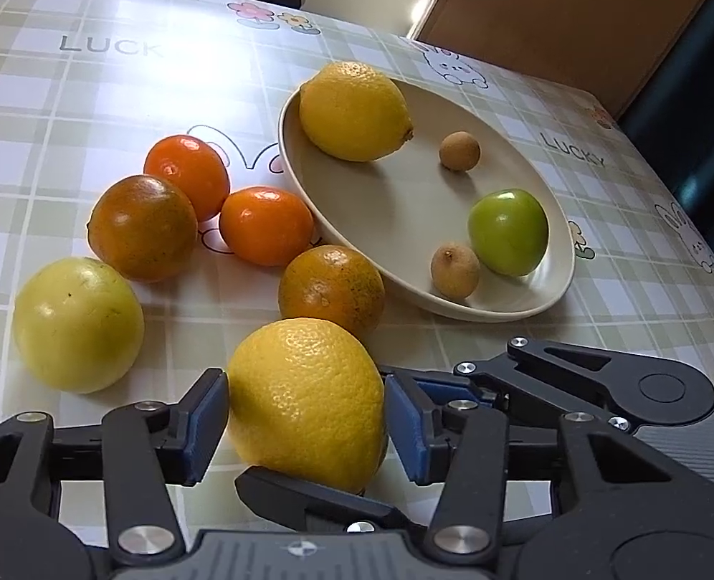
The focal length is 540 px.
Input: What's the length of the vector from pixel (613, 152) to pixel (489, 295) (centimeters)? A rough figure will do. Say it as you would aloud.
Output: thirty-six centimetres
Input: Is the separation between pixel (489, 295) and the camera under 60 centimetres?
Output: yes
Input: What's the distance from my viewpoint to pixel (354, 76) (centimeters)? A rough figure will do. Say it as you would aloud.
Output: twenty-seven centimetres
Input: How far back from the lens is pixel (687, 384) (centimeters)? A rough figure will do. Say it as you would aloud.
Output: sixteen centimetres
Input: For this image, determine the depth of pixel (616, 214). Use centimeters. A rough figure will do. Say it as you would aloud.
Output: forty-three centimetres
